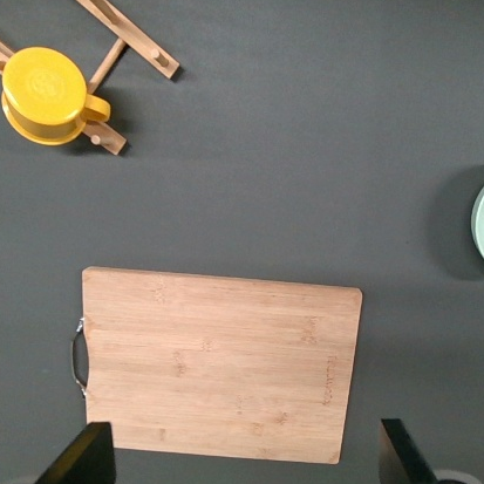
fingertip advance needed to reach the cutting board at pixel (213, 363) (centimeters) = 38.9
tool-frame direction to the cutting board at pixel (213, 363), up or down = down
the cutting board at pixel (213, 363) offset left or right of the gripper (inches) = 2.7 to the left
